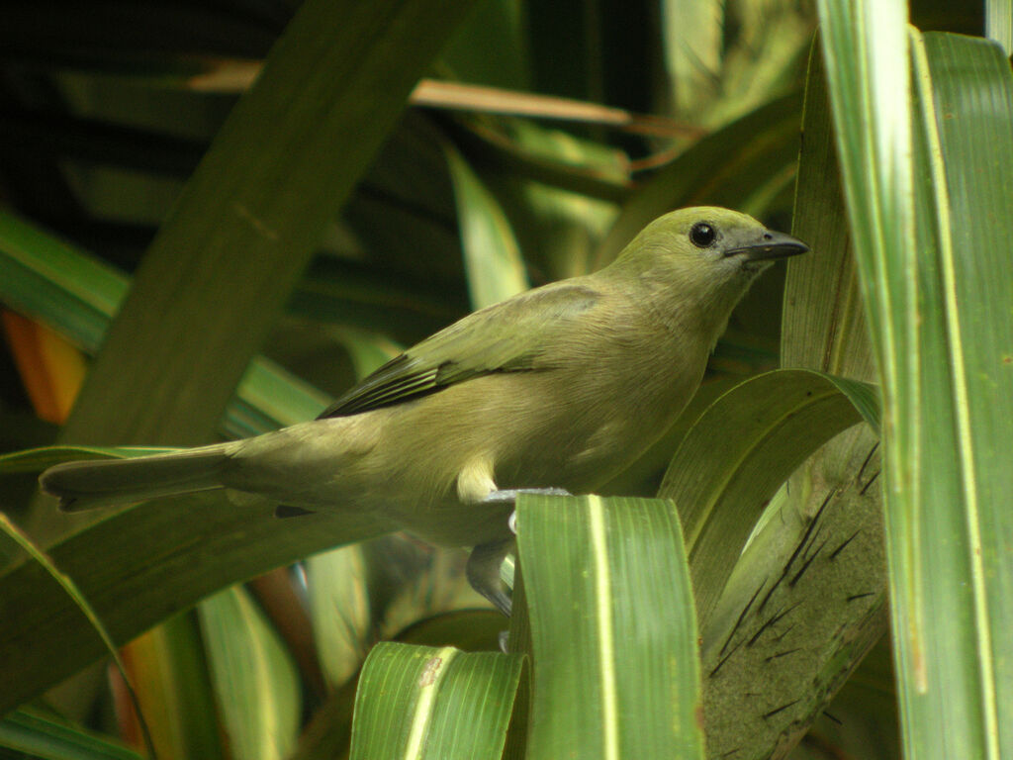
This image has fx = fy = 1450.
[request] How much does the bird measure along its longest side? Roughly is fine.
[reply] around 170mm
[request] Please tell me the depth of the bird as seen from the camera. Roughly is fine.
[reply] around 307mm
